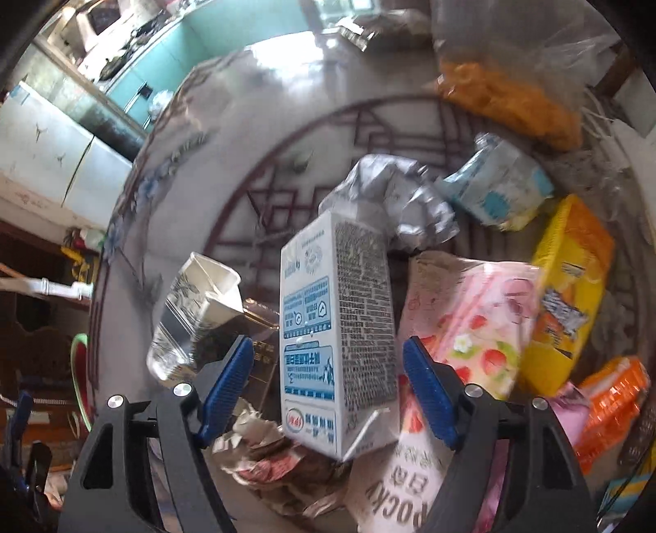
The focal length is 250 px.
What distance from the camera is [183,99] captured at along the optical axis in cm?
29.4

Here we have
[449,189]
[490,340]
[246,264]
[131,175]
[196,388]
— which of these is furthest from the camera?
[131,175]

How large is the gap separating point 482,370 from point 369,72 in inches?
11.97

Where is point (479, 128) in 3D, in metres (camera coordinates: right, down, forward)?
(0.141, -0.138, 0.175)

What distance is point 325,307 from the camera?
0.348 ft

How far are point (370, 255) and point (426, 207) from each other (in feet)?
0.152

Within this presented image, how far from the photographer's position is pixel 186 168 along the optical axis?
0.238m

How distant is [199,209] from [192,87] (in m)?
0.300

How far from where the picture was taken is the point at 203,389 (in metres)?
0.073

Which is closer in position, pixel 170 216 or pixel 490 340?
pixel 490 340

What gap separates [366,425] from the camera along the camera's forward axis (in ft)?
0.294

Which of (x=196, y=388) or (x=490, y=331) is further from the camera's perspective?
(x=490, y=331)

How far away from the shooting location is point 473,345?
0.326ft

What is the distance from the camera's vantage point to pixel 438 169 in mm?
174

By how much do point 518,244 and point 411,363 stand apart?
0.437 ft

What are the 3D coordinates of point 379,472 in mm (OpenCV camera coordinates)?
(26, 98, 96)

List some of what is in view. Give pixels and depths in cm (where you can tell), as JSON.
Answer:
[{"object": "crushed paper cup", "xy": [196, 311], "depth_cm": 14.4}, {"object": "yellow box", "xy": [570, 295]}, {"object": "pink strawberry wrapper", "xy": [471, 323], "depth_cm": 10.6}, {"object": "orange packet", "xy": [611, 402]}]

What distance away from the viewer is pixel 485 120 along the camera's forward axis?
17.4cm
